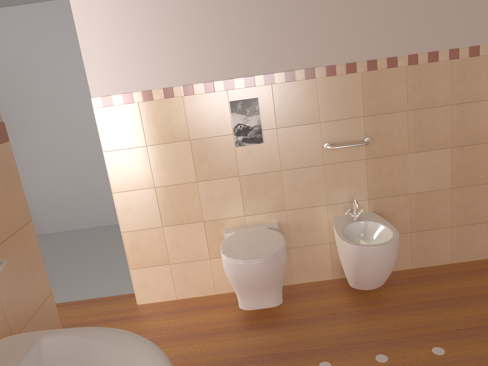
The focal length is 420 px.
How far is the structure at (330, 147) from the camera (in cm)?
257.3
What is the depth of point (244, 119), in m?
2.557
